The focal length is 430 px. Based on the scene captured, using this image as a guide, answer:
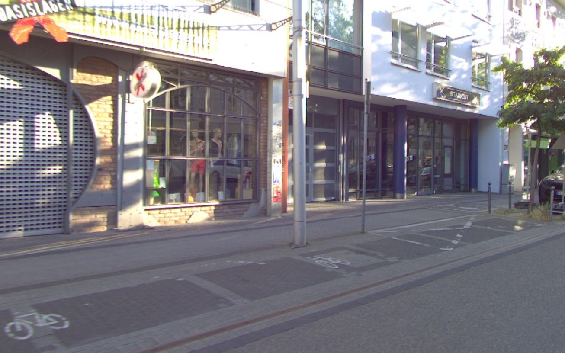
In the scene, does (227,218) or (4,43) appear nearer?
(4,43)

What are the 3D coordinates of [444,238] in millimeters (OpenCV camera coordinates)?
(3286, 1209, 9024)

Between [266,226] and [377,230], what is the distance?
2.43 meters

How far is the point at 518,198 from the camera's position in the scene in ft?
59.8

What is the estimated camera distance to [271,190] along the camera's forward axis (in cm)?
1135

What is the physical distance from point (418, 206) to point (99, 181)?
9993 mm

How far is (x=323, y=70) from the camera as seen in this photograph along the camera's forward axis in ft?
43.0

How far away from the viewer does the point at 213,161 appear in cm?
1105

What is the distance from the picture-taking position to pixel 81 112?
8.48 metres

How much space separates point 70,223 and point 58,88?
254 centimetres

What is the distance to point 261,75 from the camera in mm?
11421

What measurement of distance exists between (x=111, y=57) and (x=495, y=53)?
18.6 meters

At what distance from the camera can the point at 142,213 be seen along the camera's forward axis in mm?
9203

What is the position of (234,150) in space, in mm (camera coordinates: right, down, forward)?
(-1346, -705, 11822)

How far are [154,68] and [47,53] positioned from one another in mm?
2196

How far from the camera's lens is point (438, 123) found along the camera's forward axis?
78.0ft

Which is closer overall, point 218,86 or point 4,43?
point 4,43

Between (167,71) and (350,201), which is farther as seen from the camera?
(350,201)

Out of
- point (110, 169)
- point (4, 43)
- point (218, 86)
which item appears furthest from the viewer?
point (218, 86)

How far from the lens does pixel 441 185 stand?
20.5 metres

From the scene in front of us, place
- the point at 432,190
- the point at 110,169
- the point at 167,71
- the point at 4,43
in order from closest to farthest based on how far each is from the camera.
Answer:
1. the point at 4,43
2. the point at 110,169
3. the point at 167,71
4. the point at 432,190

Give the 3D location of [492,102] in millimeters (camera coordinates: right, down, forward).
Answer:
(9845, -3357, 20775)

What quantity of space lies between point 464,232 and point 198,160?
254 inches
